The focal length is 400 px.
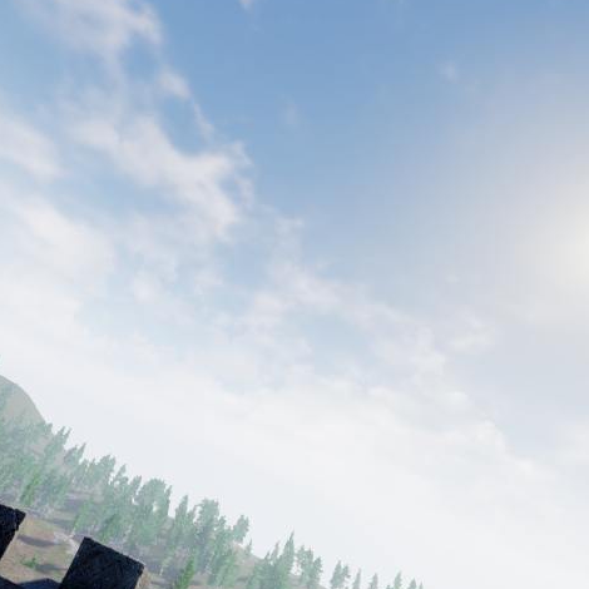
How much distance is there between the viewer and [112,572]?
24.2 ft

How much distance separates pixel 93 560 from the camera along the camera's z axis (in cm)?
742

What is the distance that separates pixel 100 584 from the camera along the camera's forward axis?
286 inches

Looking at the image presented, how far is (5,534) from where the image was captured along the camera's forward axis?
295 inches
